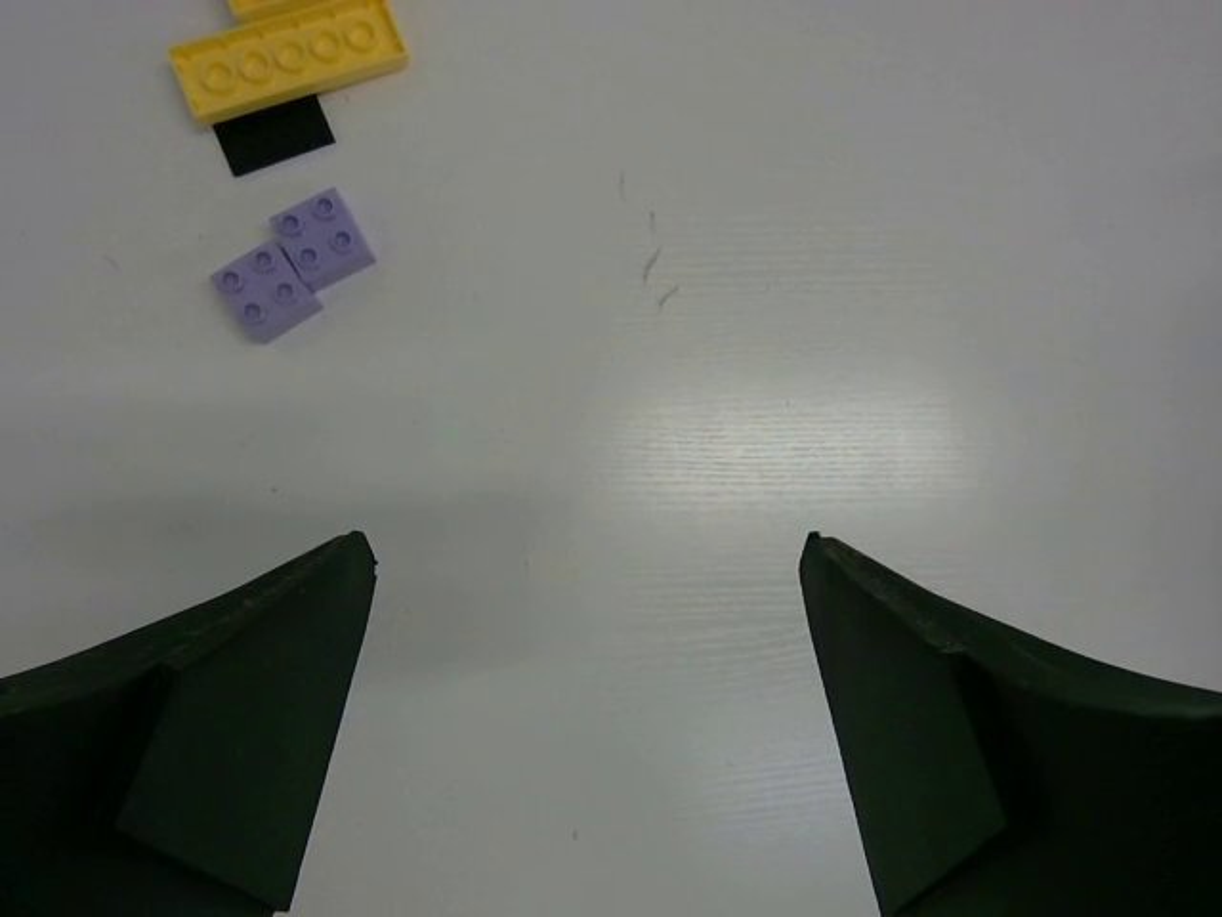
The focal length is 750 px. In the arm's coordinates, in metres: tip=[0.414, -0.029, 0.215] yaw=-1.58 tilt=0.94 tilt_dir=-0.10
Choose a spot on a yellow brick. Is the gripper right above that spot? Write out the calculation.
Yellow brick: at (325, 46)
Going straight down, the gripper lands at: (549, 526)
Gap right in the image ≈ -0.099 m
Gap up in the image ≈ 0.214 m
Image right, in the arm's axes = (cos(yaw), sin(yaw)) = (cos(-1.58), sin(-1.58)) = (-0.009, -1.000)
Image up, in the arm's axes = (-sin(yaw), cos(yaw)) = (1.000, -0.009)
Move = gap right × image right + gap up × image up = -0.099 × (-0.009, -1.000) + 0.214 × (1.000, -0.009) = (0.215, 0.097) m
New position = tip + move = (0.414, -0.029) + (0.215, 0.097) = (0.629, 0.068) m
Length of the move = √(0.215² + 0.097²) = 0.236 m
Lined up (within 0.02 m)? 0.236 ≥ 0.02, so no
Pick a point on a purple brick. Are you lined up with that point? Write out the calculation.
Purple brick: at (319, 234)
Going straight down, the gripper lands at: (549, 526)
Gap right in the image ≈ -0.099 m
Gap up in the image ≈ 0.127 m
Image right, in the arm's axes = (cos(yaw), sin(yaw)) = (cos(-1.58), sin(-1.58)) = (-0.009, -1.000)
Image up, in the arm's axes = (-sin(yaw), cos(yaw)) = (1.000, -0.009)
Move = gap right × image right + gap up × image up = -0.099 × (-0.009, -1.000) + 0.127 × (1.000, -0.009) = (0.128, 0.098) m
New position = tip + move = (0.414, -0.029) + (0.128, 0.098) = (0.542, 0.069) m
Length of the move = √(0.128² + 0.098²) = 0.161 m
Lined up (within 0.02 m)? 0.161 ≥ 0.02, so no
